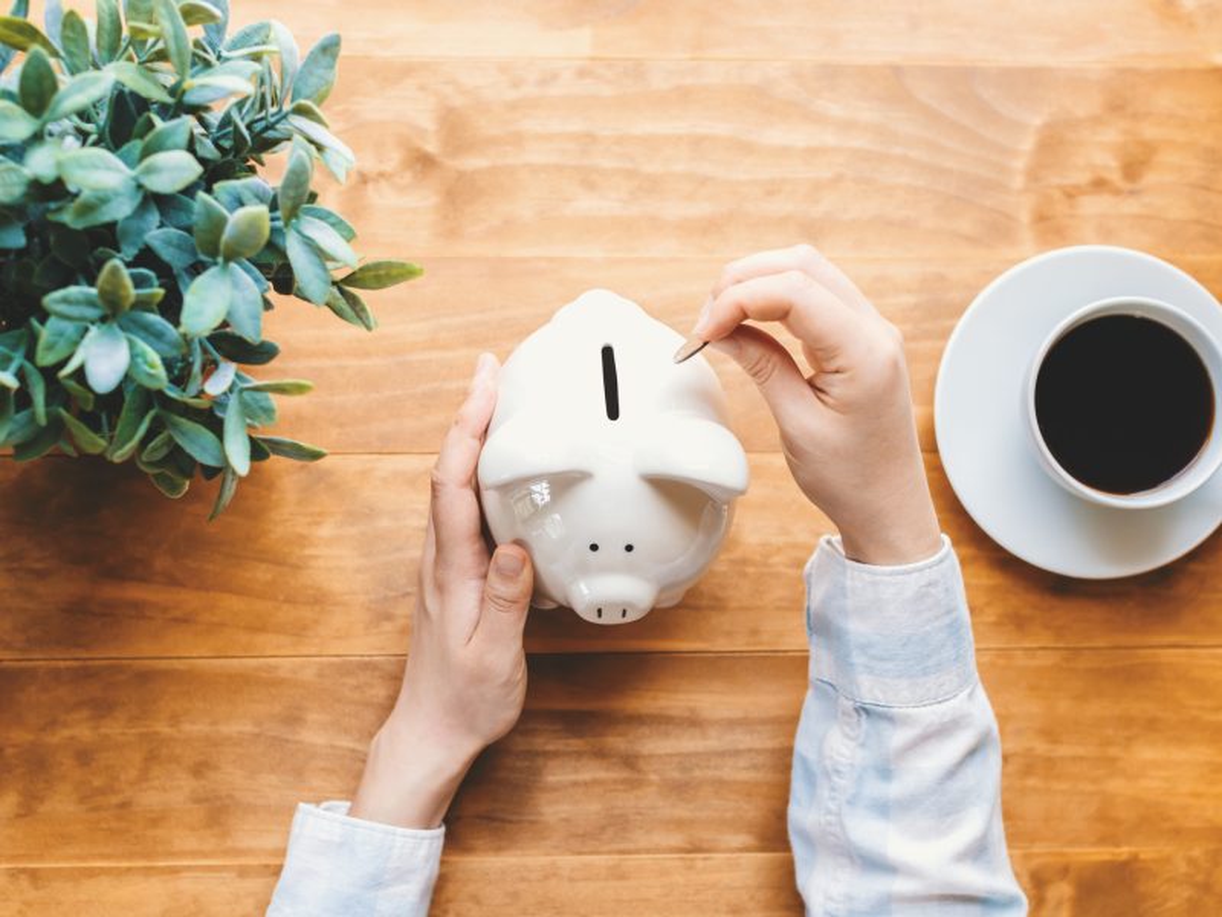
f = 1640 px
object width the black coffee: 7.7 cm
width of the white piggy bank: 10.2 cm
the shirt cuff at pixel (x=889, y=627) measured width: 8.0 cm
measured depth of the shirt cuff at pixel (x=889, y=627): 69.5 cm
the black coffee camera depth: 71.6 cm
